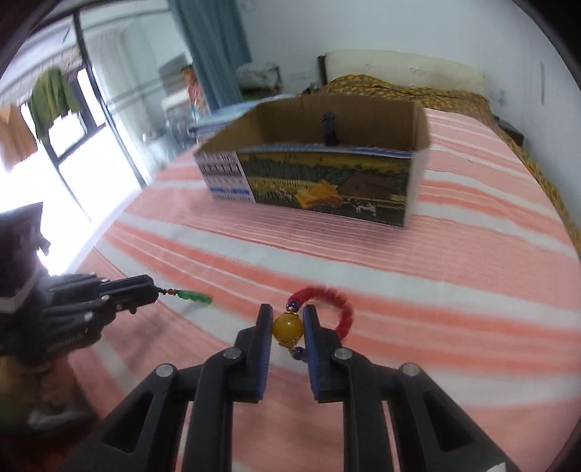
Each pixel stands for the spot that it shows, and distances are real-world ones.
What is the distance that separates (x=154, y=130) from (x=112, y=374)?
10.567ft

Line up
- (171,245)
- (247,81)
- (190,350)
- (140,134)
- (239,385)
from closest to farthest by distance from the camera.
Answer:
1. (239,385)
2. (190,350)
3. (171,245)
4. (247,81)
5. (140,134)

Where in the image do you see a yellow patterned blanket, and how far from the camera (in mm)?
[398,90], 1416 mm

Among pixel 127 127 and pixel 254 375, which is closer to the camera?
pixel 254 375

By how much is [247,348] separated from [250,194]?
231 millimetres

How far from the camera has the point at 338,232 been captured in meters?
0.224

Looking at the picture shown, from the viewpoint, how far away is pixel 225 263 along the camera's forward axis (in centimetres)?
22.9

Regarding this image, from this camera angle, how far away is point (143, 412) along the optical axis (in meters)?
0.044

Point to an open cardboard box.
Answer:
[326,181]

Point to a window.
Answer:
(73, 120)

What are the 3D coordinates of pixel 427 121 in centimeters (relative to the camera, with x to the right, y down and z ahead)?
(16.2, -14.9, 18.5)

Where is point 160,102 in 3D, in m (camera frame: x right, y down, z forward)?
(-1.626, -1.925, 2.072)

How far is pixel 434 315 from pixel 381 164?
0.134 meters

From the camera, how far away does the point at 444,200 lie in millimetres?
219

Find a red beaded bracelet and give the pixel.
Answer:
(339,305)

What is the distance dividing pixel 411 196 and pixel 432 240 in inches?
1.96

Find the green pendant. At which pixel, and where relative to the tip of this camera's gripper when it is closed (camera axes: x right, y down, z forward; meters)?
(194, 297), offset (-0.090, 0.008, 0.071)

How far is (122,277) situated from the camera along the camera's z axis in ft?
0.832

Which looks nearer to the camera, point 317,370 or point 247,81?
point 317,370

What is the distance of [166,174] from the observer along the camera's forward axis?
1.526 ft

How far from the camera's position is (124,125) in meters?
2.007

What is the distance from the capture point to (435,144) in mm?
314
